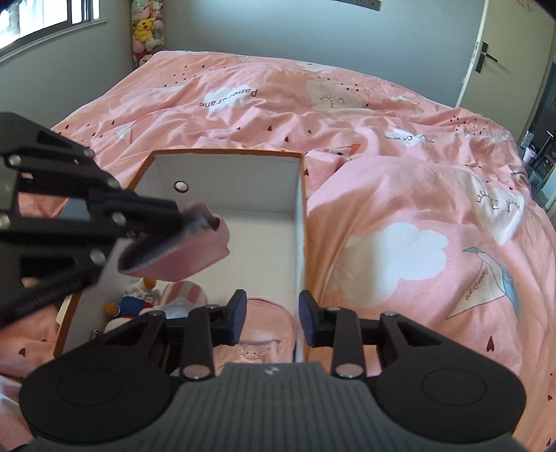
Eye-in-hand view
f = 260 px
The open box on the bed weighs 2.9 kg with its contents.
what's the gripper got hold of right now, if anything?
a pink item
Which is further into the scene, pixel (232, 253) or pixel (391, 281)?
pixel (232, 253)
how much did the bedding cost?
Can't tell the price from a photo.
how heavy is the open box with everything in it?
2.9 kg
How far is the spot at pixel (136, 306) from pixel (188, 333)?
0.219 meters
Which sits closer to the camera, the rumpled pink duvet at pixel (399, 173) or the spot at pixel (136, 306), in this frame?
the spot at pixel (136, 306)
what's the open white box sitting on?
The box is on the bed, on top of the pink bedding.
